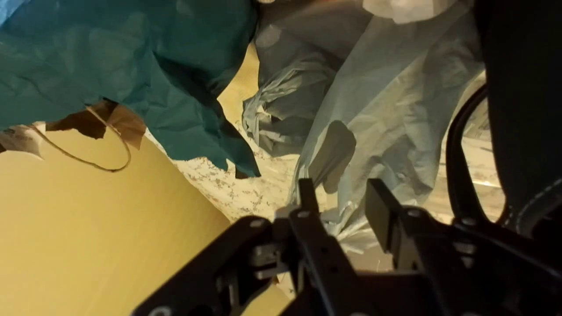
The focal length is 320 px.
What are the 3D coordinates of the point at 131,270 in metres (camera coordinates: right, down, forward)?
(-0.527, 0.381, 1.117)

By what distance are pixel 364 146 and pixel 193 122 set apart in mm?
189

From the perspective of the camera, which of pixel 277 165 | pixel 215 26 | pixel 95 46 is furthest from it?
pixel 277 165

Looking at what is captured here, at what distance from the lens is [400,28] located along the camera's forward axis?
13.59 inches

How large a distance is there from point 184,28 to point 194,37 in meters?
0.019

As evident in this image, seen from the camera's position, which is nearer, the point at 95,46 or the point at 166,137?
the point at 95,46

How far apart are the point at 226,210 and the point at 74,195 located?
1.802ft

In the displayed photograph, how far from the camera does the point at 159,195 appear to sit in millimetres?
1179

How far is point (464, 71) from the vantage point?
0.340 m

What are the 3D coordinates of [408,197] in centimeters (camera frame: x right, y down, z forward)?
(12.3, 3.6, 31.5)

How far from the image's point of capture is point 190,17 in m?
0.324

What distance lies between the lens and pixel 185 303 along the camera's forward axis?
8.3 cm

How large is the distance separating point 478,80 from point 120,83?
1.267ft

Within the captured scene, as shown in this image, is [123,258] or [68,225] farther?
[123,258]

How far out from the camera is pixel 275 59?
0.452 metres

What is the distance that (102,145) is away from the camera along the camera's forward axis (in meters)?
1.015

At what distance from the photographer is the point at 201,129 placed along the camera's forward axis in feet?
1.209

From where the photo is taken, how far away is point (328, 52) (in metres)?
0.425

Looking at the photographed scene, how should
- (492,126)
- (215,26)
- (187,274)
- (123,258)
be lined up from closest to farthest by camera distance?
(187,274) → (492,126) → (215,26) → (123,258)

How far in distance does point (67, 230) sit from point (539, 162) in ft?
3.644

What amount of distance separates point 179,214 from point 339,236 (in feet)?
3.469

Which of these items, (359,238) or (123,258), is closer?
(359,238)

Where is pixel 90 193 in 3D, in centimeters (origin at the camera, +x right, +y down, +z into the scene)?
(-59.2, 10.2, 99.2)
